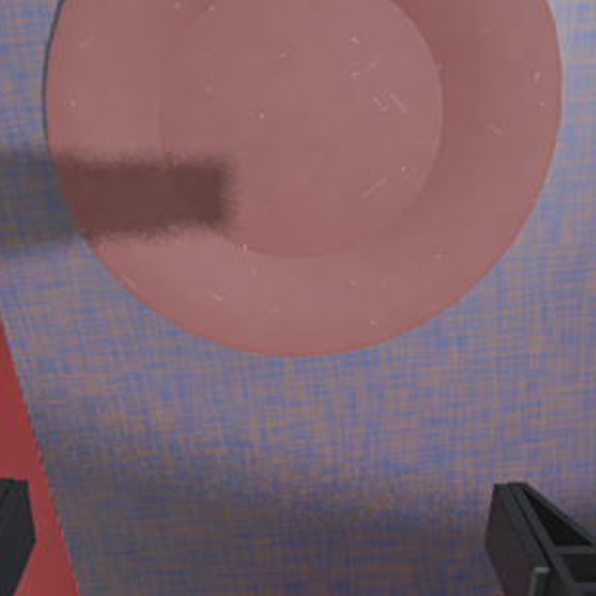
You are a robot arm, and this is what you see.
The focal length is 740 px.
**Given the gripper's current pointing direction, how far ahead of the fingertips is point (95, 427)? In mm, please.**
Approx. 263 mm.

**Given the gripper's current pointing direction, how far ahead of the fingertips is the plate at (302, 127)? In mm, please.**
Approx. 256 mm.

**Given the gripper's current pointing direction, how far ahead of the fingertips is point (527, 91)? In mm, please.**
Approx. 246 mm.

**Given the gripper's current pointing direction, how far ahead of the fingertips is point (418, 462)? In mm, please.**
Approx. 265 mm.

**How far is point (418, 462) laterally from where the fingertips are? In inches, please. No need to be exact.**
4 in right, more or less.

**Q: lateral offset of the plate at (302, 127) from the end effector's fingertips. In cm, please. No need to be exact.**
It comes to 2 cm right.

